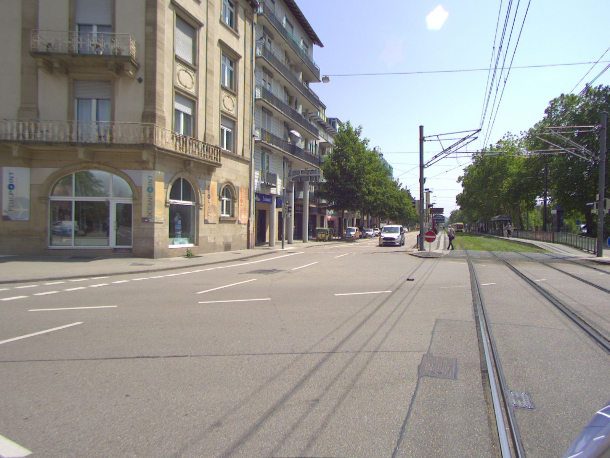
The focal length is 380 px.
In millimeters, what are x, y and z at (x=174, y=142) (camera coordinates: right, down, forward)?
(-5918, -3776, 17171)

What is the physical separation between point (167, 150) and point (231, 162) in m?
6.22

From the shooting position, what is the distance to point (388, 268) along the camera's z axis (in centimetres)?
1392

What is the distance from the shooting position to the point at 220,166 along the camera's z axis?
21138 millimetres

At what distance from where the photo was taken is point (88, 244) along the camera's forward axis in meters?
16.9

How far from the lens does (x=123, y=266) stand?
46.3 ft

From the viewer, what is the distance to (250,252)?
22065mm

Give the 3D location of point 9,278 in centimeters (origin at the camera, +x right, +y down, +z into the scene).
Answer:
(-871, 138, 1117)

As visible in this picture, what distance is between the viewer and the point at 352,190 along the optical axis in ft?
145

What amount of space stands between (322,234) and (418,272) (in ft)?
87.1

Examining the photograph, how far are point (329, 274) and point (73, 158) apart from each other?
12.3 m

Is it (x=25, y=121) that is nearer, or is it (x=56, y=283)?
(x=56, y=283)

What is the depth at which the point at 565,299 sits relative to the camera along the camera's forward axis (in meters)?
7.95

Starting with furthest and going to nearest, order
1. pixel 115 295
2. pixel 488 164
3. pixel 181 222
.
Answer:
pixel 488 164
pixel 181 222
pixel 115 295

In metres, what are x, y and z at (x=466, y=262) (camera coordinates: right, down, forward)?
(6.84, 1.38, 16.10)

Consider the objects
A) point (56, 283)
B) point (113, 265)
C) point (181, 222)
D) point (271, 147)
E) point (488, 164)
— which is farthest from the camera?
point (488, 164)

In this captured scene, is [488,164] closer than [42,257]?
No

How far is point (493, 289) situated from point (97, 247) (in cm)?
1565

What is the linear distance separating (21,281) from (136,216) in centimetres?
605

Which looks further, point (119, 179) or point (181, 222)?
point (181, 222)

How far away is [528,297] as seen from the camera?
26.4 ft

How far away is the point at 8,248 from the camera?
16.2 metres

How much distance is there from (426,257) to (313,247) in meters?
11.6
